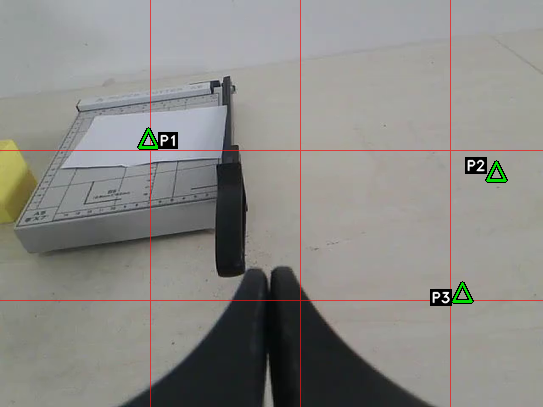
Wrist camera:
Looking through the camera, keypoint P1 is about 0.447 meters away.
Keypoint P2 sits 0.397 meters from the camera.
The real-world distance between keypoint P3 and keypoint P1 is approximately 0.330 meters.
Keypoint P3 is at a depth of 0.302 meters.
